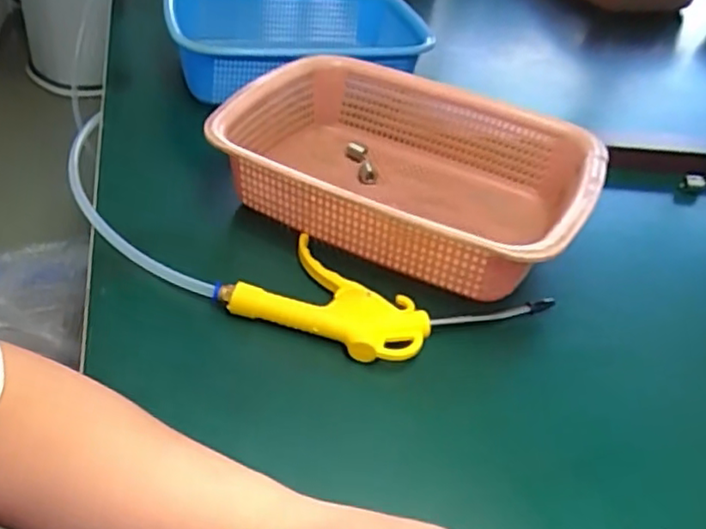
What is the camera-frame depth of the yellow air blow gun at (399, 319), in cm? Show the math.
Opposite edges: (217, 298), (553, 304)
Physical span across the view ~ 24.6 cm
Span in pixels = sqrt((553 - 217)**2 + (304 - 298)**2) = 336 px
Focal length ~ 660 px
Distance = focal length * physical span / span in pixels = 660 * 24.6 / 336 = 48.3 cm
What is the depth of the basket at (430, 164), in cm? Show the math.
Opposite edges: (210, 115), (581, 230)
Physical span across the view ~ 33.4 cm
Span in pixels = sqrt((581 - 210)**2 + (230 - 115)**2) = 388 px
Distance = focal length * physical span / span in pixels = 660 * 33.4 / 388 = 56.8 cm
